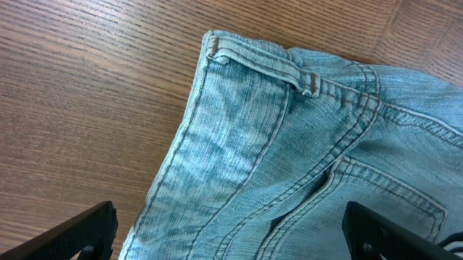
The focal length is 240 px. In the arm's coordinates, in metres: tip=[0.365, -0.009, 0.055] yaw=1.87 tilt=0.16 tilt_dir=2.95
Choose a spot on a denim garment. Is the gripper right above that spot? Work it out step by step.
Denim garment: pixel (377, 156)
Going straight down, the gripper lands at: (226, 171)
Error right in the picture ≈ 0.099 m
Error up in the picture ≈ 0.000 m
Picture right, in the arm's axes = (cos(yaw), sin(yaw)) = (cos(1.87), sin(1.87)) = (-0.295, 0.956)
Picture up, in the arm's axes = (-sin(yaw), cos(yaw)) = (-0.956, -0.295)
Move = error right × picture right + error up × picture up = 0.099 × (-0.295, 0.956) + 0.000 × (-0.956, -0.295) = (-0.029, 0.095) m
Target = tip + move = (0.365, -0.009) + (-0.029, 0.095) = (0.336, 0.086) m
Length of the move = √((-0.029)² + 0.095²) = 0.099 m
Lined up (within 0.02 m)? 0.099 ≥ 0.02, so no
